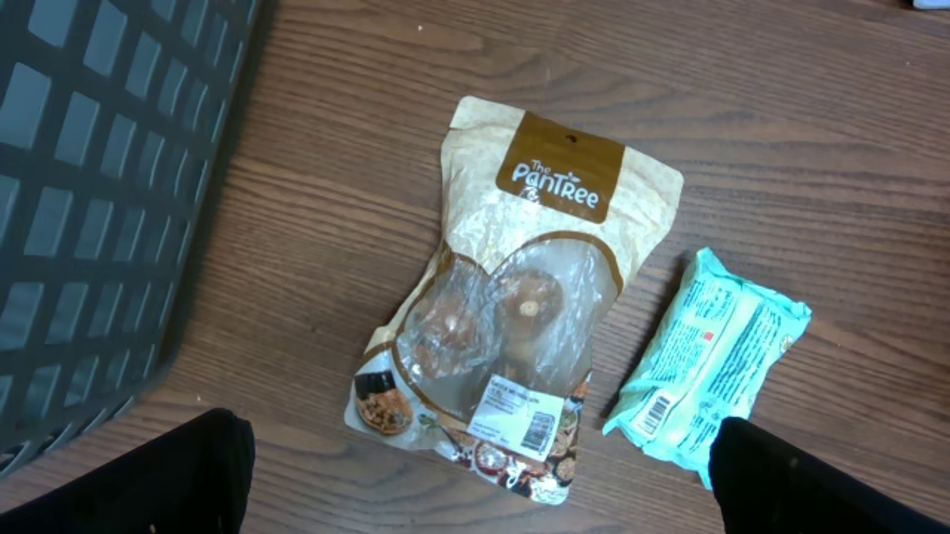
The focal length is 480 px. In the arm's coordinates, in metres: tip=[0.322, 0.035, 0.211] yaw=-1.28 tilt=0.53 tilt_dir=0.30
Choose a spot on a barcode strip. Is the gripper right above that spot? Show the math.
Barcode strip: pixel (536, 439)
Where the gripper would land: (476, 350)
Gap right in the image ≈ 0.035 m
Gap up in the image ≈ -0.050 m
Image right, in the arm's axes = (cos(yaw), sin(yaw)) = (cos(-1.28), sin(-1.28)) = (0.287, -0.958)
Image up, in the arm's axes = (-sin(yaw), cos(yaw)) = (0.958, 0.287)
Move = gap right × image right + gap up × image up = 0.035 × (0.287, -0.958) + (-0.050) × (0.958, 0.287) = (-0.038, -0.048) m
Target = tip + move = (0.322, 0.035) + (-0.038, -0.048) = (0.284, -0.013) m
Distance to move = √((-0.038)² + (-0.048)²) = 0.061 m
Lined up (within 0.02 m)? 0.061 ≥ 0.02, so no
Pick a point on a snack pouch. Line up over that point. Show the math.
Snack pouch: pixel (469, 387)
Where the gripper would land: (476, 350)
Gap right in the image ≈ -0.003 m
Gap up in the image ≈ -0.021 m
Image right, in the arm's axes = (cos(yaw), sin(yaw)) = (cos(-1.28), sin(-1.28)) = (0.287, -0.958)
Image up, in the arm's axes = (-sin(yaw), cos(yaw)) = (0.958, 0.287)
Move = gap right × image right + gap up × image up = -0.003 × (0.287, -0.958) + (-0.021) × (0.958, 0.287) = (-0.021, -0.003) m
Target = tip + move = (0.322, 0.035) + (-0.021, -0.003) = (0.301, 0.032) m
Distance to move = √((-0.021)² + (-0.003)²) = 0.021 m
Lined up to begin with (within 0.02 m)? 0.021 ≥ 0.02, so no
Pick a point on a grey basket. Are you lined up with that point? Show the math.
Grey basket: pixel (126, 80)
Where the gripper would land: (476, 350)
Gap right in the image ≈ -0.143 m
Gap up in the image ≈ 0.116 m
Image right, in the arm's axes = (cos(yaw), sin(yaw)) = (cos(-1.28), sin(-1.28)) = (0.287, -0.958)
Image up, in the arm's axes = (-sin(yaw), cos(yaw)) = (0.958, 0.287)
Move = gap right × image right + gap up × image up = -0.143 × (0.287, -0.958) + 0.116 × (0.958, 0.287) = (0.070, 0.170) m
Target = tip + move = (0.322, 0.035) + (0.070, 0.170) = (0.392, 0.205) m
Distance to move = √(0.070² + 0.170²) = 0.184 m
Lined up (within 0.02 m)? 0.184 ≥ 0.02, so no
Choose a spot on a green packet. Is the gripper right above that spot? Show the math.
Green packet: pixel (734, 324)
Where the gripper would land: (476, 350)
Gap right in the image ≈ 0.151 m
Gap up in the image ≈ 0.017 m
Image right, in the arm's axes = (cos(yaw), sin(yaw)) = (cos(-1.28), sin(-1.28)) = (0.287, -0.958)
Image up, in the arm's axes = (-sin(yaw), cos(yaw)) = (0.958, 0.287)
Move = gap right × image right + gap up × image up = 0.151 × (0.287, -0.958) + 0.017 × (0.958, 0.287) = (0.060, -0.140) m
Target = tip + move = (0.322, 0.035) + (0.060, -0.140) = (0.382, -0.105) m
Distance to move = √(0.060² + (-0.140)²) = 0.152 m
Lined up (within 0.02 m)? 0.152 ≥ 0.02, so no
